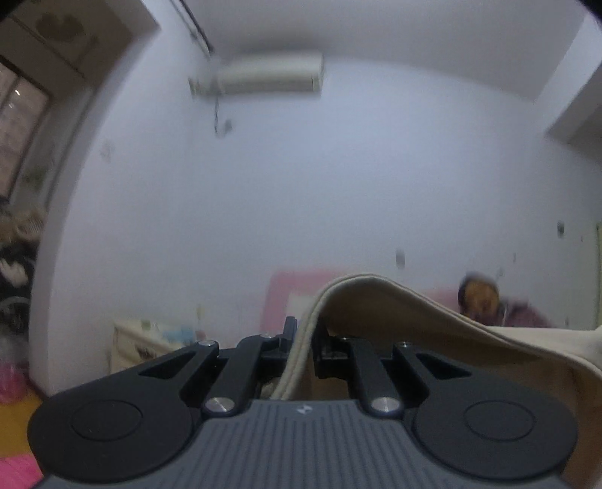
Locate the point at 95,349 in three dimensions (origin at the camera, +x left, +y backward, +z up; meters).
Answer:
(1.159, -1.221, -0.511)

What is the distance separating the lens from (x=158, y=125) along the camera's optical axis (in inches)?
61.82

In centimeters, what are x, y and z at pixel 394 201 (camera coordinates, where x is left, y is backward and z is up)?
(-52.1, -147.2, 31.6)

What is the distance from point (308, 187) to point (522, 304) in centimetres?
128.6

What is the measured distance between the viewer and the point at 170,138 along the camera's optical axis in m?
1.689

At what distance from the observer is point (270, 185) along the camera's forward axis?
1641mm

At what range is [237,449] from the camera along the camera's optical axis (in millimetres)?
46

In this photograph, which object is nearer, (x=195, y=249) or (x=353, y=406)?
(x=353, y=406)

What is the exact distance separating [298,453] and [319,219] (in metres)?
1.514

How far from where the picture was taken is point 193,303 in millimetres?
1581

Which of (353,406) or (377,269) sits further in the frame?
(377,269)

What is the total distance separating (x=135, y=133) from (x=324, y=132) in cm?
120.9

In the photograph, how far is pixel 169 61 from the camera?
1507 mm

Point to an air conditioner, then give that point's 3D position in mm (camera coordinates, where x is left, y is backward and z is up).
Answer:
[263,73], at (269, -1734, 1363)

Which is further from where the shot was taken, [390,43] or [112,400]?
[390,43]

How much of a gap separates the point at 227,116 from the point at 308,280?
137.2 centimetres

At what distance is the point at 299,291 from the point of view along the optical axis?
146.0cm

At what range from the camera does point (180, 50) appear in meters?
1.562

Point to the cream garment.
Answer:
(395,312)
